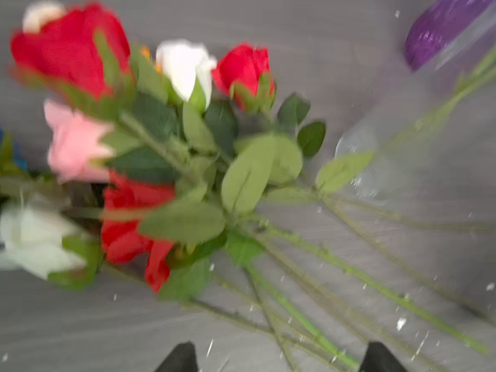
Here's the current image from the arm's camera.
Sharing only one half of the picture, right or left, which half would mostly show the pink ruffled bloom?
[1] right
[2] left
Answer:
[2] left
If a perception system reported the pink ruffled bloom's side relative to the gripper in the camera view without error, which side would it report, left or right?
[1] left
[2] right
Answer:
[1] left
